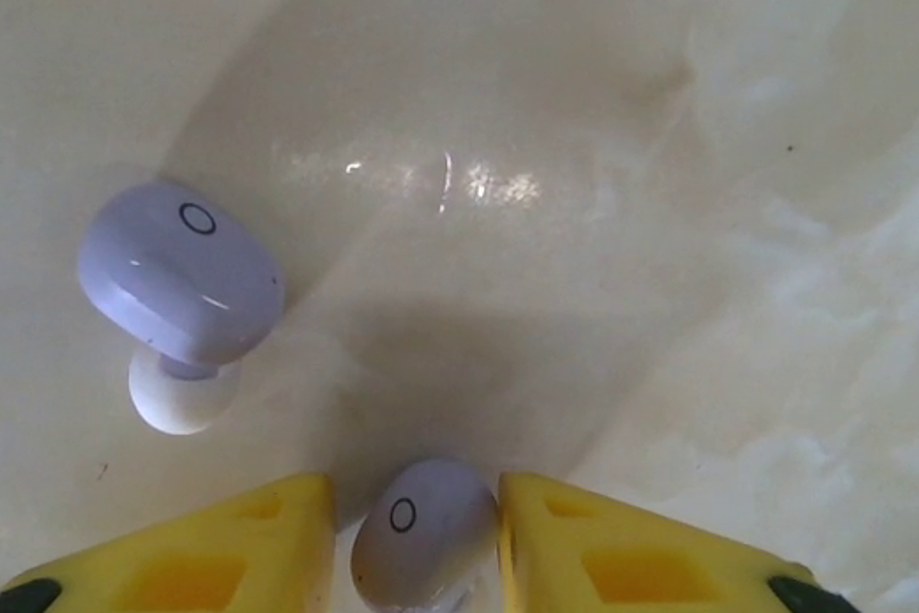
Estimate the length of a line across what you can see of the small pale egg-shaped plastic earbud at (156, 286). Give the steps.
Actual size ≈ 2.1 cm
Edge pixels: (93, 223), (237, 367)
Size in pixels = sqrt((237 - 93)^2 + (367 - 223)^2) = 204 px
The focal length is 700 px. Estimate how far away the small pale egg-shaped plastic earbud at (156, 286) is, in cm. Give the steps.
Depth = focal length * actual size / size in pixels = 700 * 2.1 / 204 = 7.2 cm
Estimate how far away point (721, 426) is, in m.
0.109
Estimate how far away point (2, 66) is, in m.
0.071
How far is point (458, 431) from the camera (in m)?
0.096
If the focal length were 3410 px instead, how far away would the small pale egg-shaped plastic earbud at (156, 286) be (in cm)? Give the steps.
Depth = focal length * actual size / size in pixels = 3410 * 2.1 / 204 = 35.1 cm
